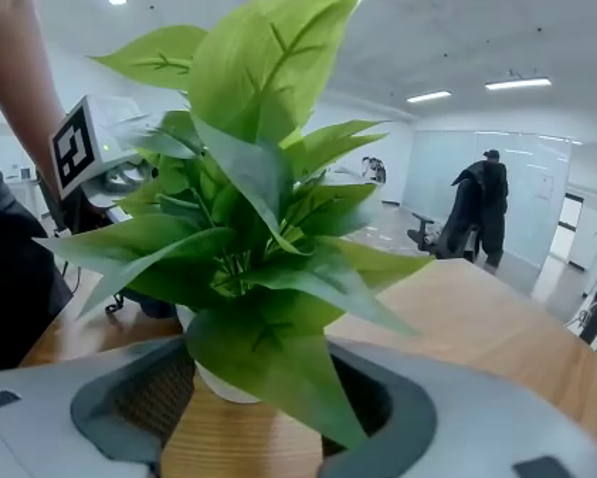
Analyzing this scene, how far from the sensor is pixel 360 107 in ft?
16.139

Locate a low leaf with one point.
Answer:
(268, 368)

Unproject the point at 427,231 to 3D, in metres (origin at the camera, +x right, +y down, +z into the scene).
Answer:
(1.101, -0.054, 1.777)

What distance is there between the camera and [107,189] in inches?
5.05

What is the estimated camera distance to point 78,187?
11.0cm

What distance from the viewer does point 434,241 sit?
5.562 ft

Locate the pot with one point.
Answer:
[220, 382]

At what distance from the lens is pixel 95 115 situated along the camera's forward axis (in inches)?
3.99

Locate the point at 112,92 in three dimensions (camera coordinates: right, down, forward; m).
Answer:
(-4.017, -3.413, 3.067)

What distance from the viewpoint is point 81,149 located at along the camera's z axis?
0.103m

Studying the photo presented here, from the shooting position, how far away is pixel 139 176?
15.2cm

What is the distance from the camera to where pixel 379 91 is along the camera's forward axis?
15.609 ft
